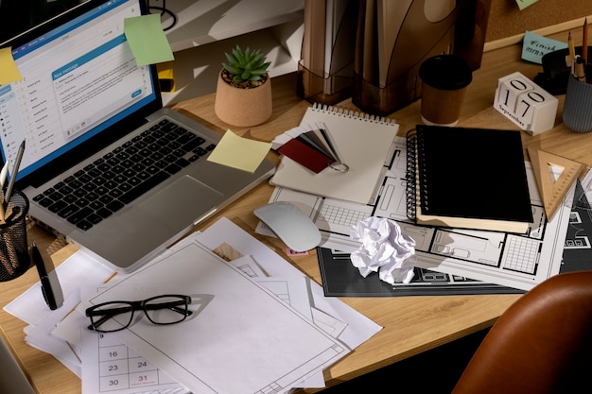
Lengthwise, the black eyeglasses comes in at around 0.14 m.
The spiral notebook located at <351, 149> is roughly 0.17 m across.
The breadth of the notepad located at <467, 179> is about 0.19 m.
